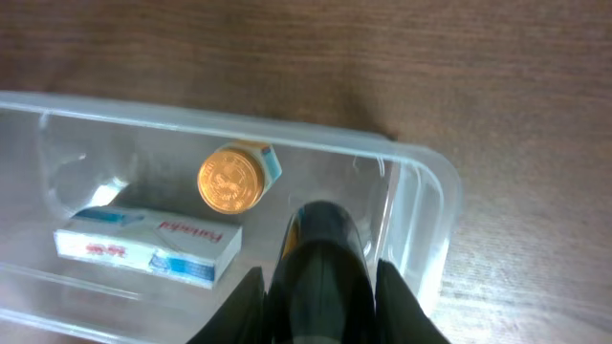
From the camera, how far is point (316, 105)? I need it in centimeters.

22.1 centimeters

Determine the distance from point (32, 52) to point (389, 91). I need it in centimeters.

28.0 centimeters

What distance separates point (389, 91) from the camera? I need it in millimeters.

212 millimeters

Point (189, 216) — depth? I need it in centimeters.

25.5 centimeters

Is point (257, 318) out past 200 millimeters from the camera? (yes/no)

no

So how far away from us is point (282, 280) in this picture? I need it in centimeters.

7.5 centimeters

